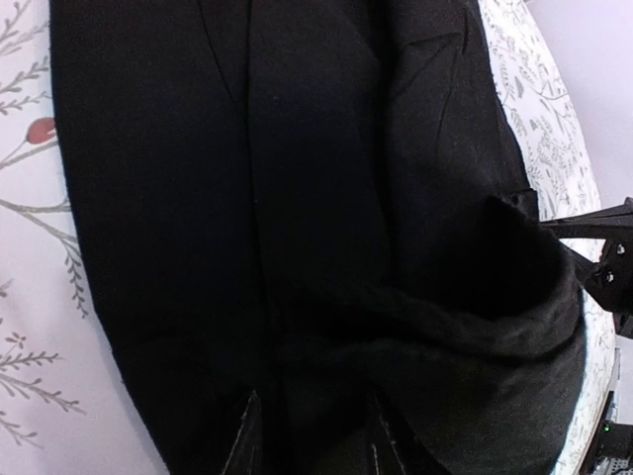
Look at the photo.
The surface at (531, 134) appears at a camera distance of 0.256m.
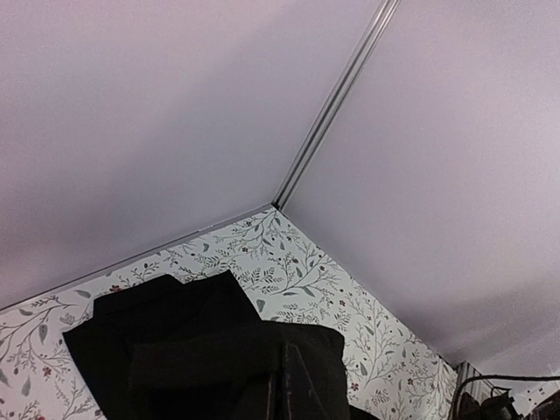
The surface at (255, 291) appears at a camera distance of 0.578m.
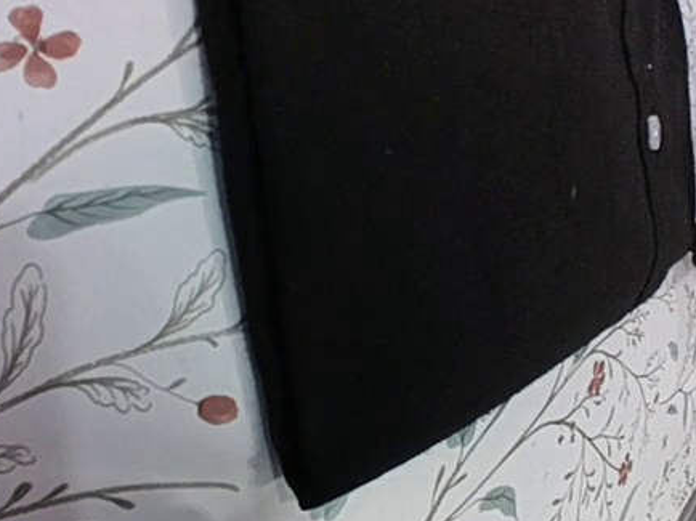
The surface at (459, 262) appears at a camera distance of 0.128m.
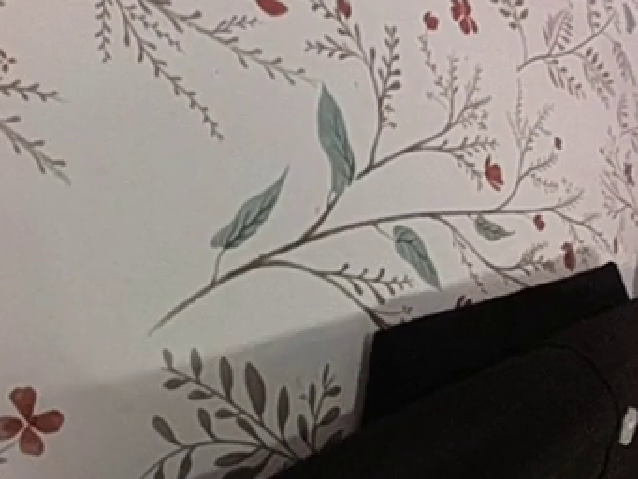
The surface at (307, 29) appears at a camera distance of 0.165m.
